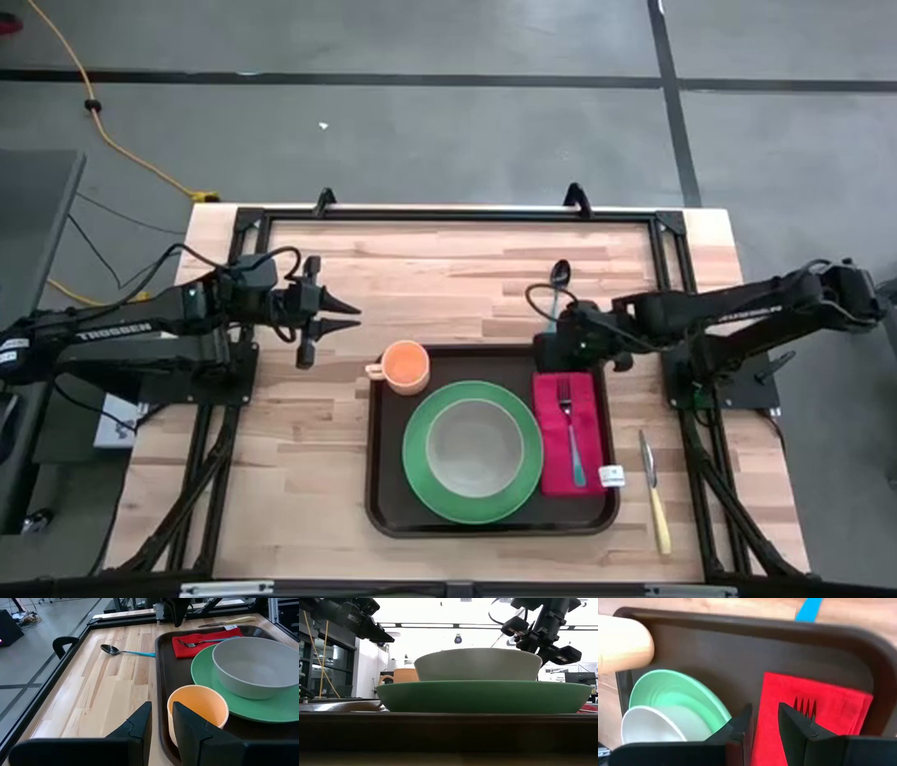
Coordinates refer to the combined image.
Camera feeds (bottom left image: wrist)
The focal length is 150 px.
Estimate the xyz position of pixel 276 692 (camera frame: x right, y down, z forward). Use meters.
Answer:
(0.231, 0.017, 0.275)

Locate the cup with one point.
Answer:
[196,708]

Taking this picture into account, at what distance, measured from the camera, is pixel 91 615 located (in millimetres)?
3441

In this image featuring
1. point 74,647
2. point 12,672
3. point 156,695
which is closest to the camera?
point 156,695

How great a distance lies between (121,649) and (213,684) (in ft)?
1.114

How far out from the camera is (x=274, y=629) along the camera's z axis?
0.518 metres

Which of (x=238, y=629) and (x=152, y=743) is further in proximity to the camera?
(x=238, y=629)

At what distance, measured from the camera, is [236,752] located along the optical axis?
40mm

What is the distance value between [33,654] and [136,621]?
2682 mm

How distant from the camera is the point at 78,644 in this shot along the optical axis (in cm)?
58.8

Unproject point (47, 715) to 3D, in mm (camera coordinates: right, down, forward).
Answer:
(-248, 78, 362)

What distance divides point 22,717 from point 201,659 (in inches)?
17.94

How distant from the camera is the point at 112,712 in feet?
1.146

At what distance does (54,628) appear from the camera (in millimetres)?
3216

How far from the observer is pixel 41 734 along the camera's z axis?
326mm

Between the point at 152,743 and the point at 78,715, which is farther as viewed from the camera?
the point at 78,715

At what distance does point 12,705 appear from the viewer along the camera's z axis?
67.14 inches

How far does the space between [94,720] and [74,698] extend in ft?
0.334
